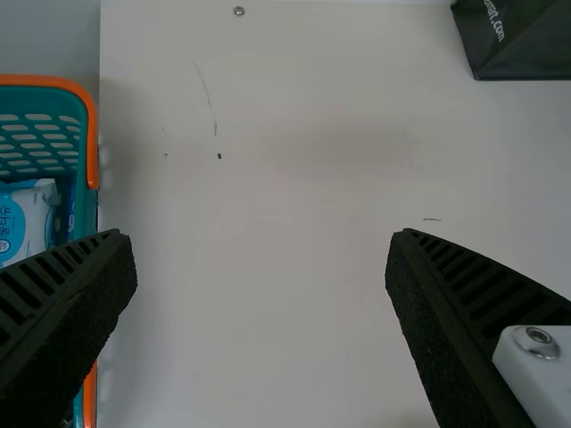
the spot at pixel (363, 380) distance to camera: 346 mm
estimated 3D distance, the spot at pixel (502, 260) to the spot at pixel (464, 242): 51 mm
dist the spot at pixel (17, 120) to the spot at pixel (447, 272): 459 mm
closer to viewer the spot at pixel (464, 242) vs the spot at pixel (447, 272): the spot at pixel (447, 272)
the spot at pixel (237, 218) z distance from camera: 374 mm
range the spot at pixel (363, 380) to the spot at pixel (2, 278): 338 mm
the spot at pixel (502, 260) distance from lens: 406 mm
